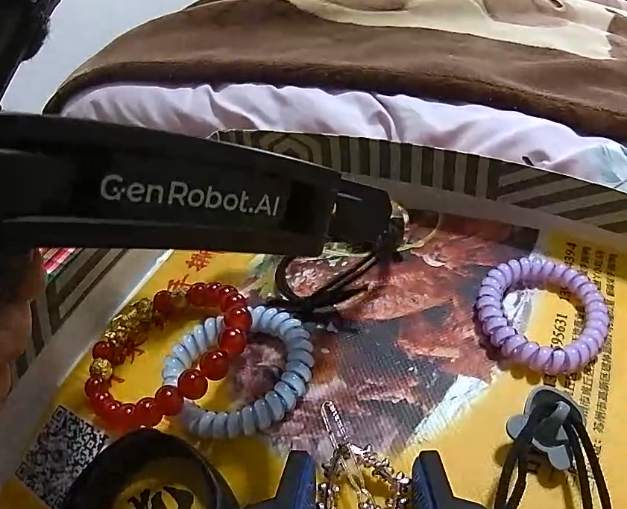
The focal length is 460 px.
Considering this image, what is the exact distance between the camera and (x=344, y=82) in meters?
0.47

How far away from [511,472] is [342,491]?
0.163ft

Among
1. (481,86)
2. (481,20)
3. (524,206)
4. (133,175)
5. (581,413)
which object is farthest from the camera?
(481,20)

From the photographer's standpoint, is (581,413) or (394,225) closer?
(581,413)

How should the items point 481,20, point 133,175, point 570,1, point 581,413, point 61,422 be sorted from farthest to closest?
point 570,1
point 481,20
point 61,422
point 581,413
point 133,175

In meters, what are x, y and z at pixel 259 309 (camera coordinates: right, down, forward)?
(-0.020, 0.020, 0.167)

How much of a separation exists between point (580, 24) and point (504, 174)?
2.457ft

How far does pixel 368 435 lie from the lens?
13.0 centimetres

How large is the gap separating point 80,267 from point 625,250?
236 millimetres

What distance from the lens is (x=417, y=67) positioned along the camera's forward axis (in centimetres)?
47.3

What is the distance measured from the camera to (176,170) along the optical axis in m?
0.07

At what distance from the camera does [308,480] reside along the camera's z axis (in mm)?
99

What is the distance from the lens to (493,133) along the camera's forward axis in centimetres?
37.3

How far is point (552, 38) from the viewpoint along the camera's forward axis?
59.1cm

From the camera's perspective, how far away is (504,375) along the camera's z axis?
137 mm

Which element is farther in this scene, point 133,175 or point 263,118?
point 263,118

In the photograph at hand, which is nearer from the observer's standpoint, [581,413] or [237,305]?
[581,413]

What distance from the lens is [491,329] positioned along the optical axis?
146mm

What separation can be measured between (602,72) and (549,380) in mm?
526

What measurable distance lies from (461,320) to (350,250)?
0.06 m

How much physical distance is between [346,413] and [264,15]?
0.67 m

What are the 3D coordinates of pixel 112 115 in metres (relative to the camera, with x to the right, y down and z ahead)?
(-0.263, -0.194, 0.549)

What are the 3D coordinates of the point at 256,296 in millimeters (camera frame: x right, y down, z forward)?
(-23, 17, 185)
